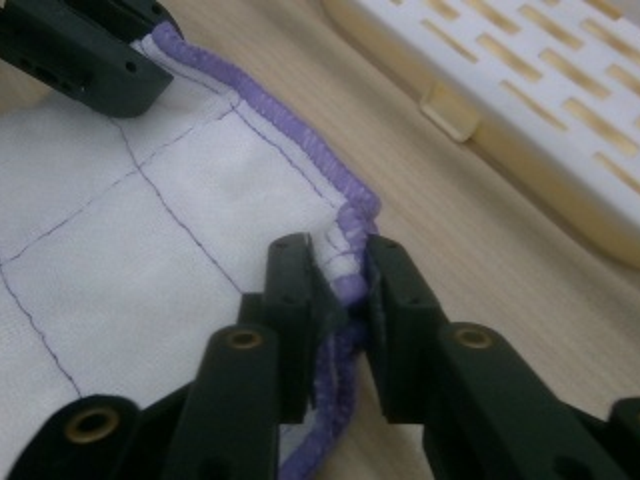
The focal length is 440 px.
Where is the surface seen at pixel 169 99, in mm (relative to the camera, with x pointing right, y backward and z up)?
(-42, -119, 40)

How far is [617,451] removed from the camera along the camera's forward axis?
55 millimetres

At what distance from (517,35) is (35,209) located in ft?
0.48

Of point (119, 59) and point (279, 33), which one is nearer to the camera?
point (119, 59)

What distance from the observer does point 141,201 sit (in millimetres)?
105

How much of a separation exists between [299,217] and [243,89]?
4.3cm

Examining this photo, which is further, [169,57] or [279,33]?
[279,33]

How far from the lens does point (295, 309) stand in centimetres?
7.0

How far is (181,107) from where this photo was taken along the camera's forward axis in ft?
0.39

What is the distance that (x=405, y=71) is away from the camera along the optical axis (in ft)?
0.45

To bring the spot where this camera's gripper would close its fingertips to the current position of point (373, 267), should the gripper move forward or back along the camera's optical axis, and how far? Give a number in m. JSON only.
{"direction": "back", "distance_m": 0.028}

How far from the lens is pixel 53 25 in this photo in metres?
0.10

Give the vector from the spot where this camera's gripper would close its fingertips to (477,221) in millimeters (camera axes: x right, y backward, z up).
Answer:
(42, -12, 12)

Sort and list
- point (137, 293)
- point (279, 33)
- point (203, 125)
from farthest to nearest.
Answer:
point (279, 33), point (203, 125), point (137, 293)

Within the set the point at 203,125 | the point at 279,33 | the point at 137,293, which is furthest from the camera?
the point at 279,33

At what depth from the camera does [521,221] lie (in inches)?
4.91

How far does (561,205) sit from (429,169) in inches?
1.42

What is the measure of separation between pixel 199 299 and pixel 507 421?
0.06 meters

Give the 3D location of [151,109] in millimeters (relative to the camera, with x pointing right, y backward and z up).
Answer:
(-48, -119, 37)

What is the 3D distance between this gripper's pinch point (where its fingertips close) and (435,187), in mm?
42

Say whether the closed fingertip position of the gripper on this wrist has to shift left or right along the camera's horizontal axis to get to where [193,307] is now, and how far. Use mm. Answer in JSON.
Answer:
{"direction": "left", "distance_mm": 29}

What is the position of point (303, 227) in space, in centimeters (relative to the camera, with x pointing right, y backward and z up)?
(-0.4, -9.9, 0.3)

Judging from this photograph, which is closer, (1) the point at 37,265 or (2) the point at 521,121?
(1) the point at 37,265

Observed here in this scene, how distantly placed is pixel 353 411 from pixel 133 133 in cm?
9.2

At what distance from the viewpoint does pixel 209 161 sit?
0.356ft

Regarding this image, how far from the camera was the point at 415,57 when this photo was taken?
0.433ft

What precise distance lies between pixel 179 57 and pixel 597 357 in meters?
0.13
